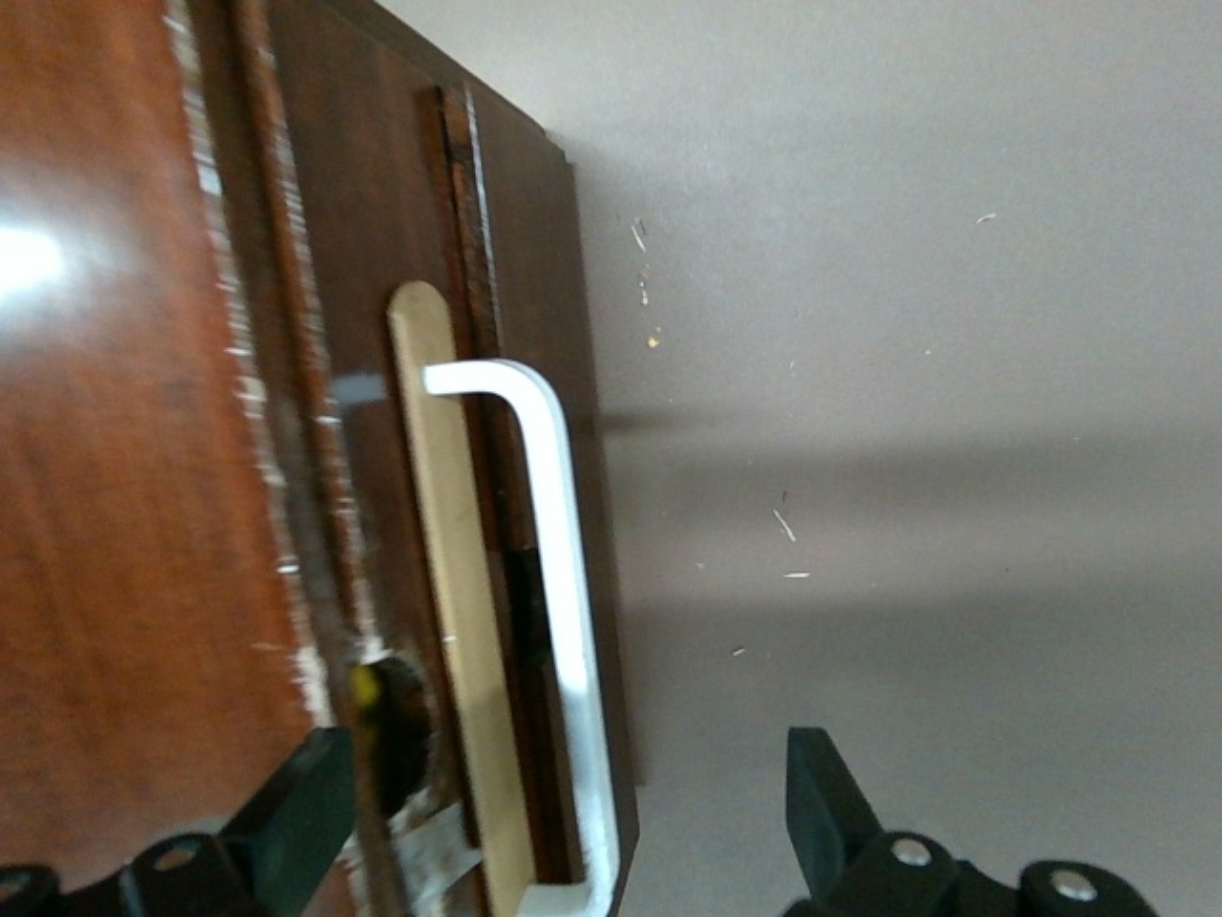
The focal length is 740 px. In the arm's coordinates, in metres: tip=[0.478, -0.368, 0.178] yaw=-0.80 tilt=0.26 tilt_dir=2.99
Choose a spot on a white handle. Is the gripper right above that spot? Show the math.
White handle: at (510, 381)
Going straight down, the gripper lands at: (604, 670)
Error right in the image ≈ -0.020 m
Error up in the image ≈ 0.077 m
Image right, in the arm's axes = (cos(yaw), sin(yaw)) = (cos(-0.80), sin(-0.80)) = (0.697, -0.717)
Image up, in the arm's axes = (-sin(yaw), cos(yaw)) = (0.717, 0.697)
Move = error right × image right + error up × image up = -0.020 × (0.697, -0.717) + 0.077 × (0.717, 0.697) = (0.041, 0.068) m
New position = tip + move = (0.478, -0.368) + (0.041, 0.068) = (0.519, -0.300) m
Length of the move = √(0.041² + 0.068²) = 0.079 m
Lined up (within 0.02 m)? 0.079 ≥ 0.02, so no
